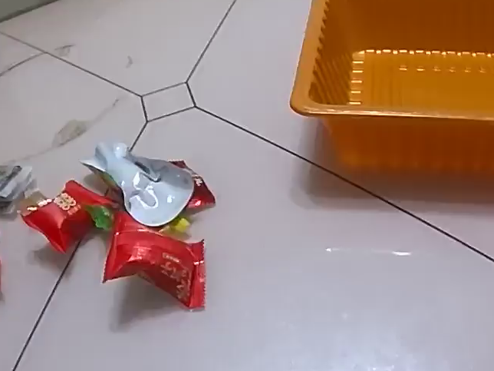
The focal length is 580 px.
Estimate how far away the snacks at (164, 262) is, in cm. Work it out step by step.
Real span ~ 6.5 cm
Endpoints: (109, 245), (205, 276)
Apparent span = sqrt((205 - 109)**2 + (276 - 245)**2) = 101 px
Distance = focal length * real span / apparent span = 580 * 6.5 / 101 = 37.3 cm
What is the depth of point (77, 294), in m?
0.387
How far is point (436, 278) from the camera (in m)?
0.336
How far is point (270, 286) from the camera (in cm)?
35.9
